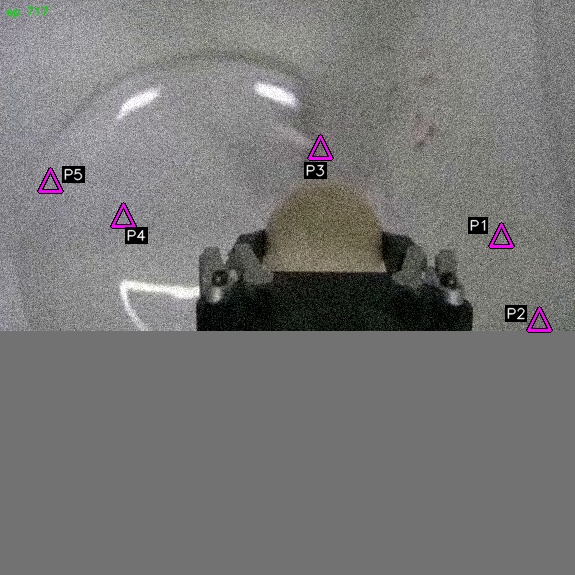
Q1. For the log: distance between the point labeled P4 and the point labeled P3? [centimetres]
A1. 19.2

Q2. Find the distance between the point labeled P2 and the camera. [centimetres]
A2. 35.8

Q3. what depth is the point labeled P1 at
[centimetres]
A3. 36.0

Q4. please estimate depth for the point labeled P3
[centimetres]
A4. 34.0

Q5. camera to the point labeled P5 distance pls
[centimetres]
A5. 30.0

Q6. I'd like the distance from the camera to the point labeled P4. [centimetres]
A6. 31.8

